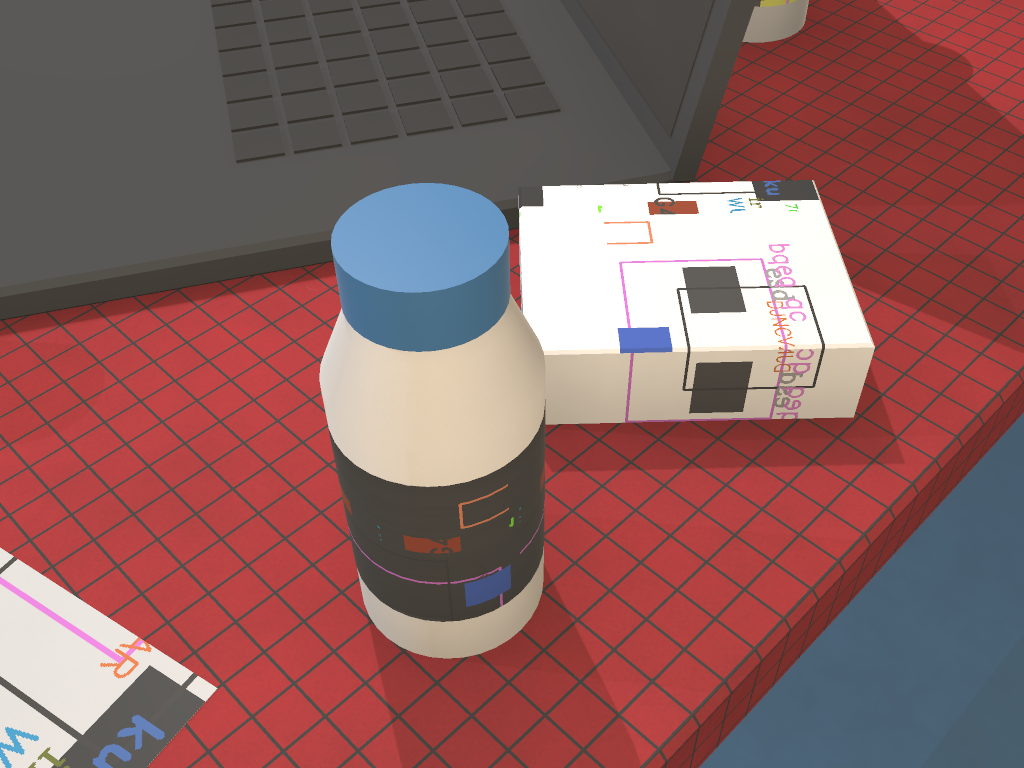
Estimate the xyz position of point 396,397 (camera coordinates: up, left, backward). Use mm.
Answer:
(-2, 20, -186)

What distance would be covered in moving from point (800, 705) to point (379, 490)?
105.8 centimetres

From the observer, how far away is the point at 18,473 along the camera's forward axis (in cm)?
27.9

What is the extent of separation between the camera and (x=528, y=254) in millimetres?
295

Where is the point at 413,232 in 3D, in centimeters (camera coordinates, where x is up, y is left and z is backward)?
(2.6, 1.7, -18.3)

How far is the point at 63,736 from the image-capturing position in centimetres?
22.8

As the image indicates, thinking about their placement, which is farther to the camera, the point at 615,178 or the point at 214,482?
the point at 615,178

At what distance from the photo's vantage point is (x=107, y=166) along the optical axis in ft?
1.166

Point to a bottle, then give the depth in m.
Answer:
(437,420), 0.188 m

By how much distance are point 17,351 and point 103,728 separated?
0.423ft

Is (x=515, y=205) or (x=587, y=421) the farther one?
(x=515, y=205)

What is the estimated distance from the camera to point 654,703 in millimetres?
231

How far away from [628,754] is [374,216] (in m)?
0.121

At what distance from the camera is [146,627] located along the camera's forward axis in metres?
0.246

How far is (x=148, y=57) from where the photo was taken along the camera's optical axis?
0.406 metres

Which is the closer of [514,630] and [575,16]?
[514,630]

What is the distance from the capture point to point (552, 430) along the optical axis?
28.7 centimetres

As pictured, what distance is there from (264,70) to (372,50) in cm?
4.1
